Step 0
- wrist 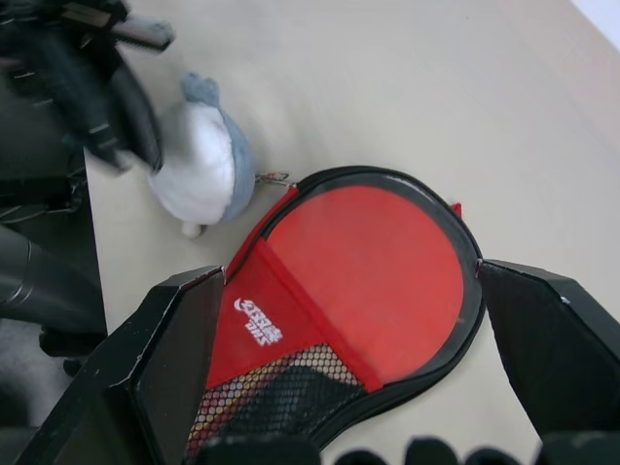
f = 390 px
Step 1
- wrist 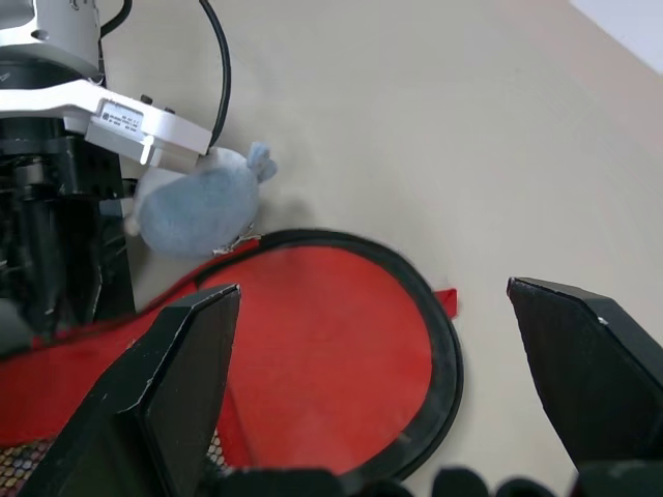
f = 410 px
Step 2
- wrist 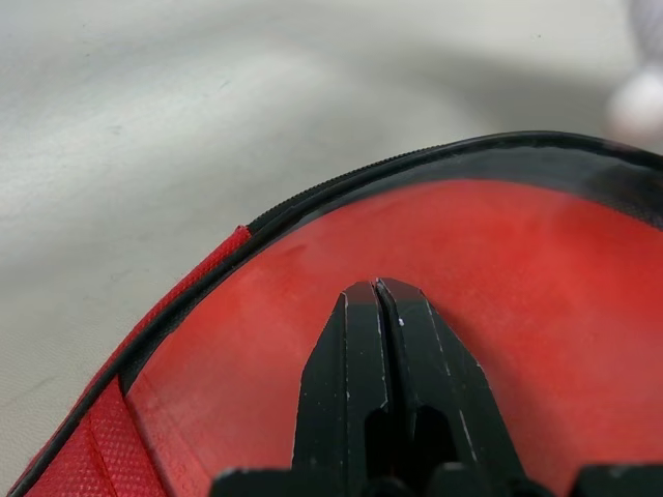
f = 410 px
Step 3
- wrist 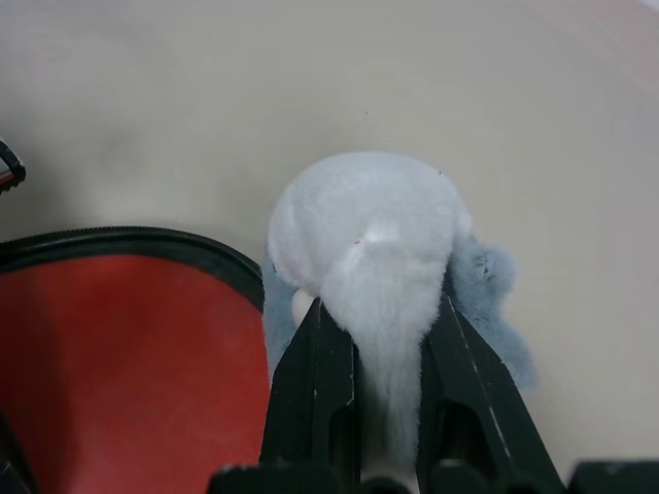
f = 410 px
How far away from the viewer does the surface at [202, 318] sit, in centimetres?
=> 16
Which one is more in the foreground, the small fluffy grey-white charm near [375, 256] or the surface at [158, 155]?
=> small fluffy grey-white charm near [375, 256]
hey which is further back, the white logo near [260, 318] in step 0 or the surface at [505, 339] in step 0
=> white logo near [260, 318] in step 0
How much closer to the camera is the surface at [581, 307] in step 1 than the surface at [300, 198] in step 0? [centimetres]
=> 23
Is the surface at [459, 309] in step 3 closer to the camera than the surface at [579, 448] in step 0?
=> No.
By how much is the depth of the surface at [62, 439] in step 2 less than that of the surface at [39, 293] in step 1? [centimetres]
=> 10
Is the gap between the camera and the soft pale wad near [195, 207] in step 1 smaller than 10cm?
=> No.
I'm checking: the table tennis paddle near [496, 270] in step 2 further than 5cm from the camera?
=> Yes.
